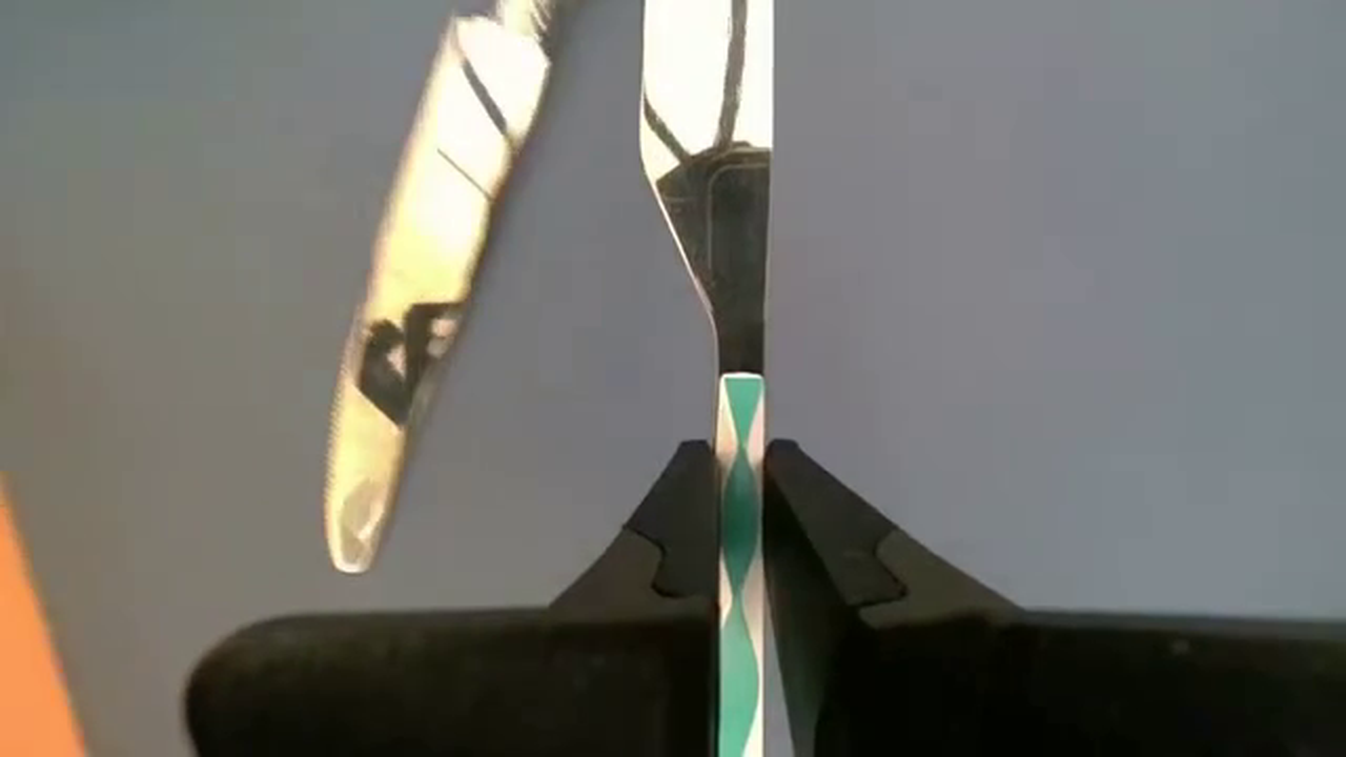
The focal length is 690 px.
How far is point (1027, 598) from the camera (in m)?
0.174
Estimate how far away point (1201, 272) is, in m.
0.167
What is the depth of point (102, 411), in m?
0.141
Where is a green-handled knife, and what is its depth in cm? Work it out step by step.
Pixel: (493, 66)
Opposite edges: (375, 256), (470, 291)
Apparent span = √((470 − 375)² + (291 − 256)²) = 101 px
True span ≈ 2.1 cm
Depth = focal length × true span ÷ apparent span = 690 × 2.1 ÷ 101 = 14.3 cm
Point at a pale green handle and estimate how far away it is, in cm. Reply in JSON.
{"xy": [741, 438], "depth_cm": 10.1}
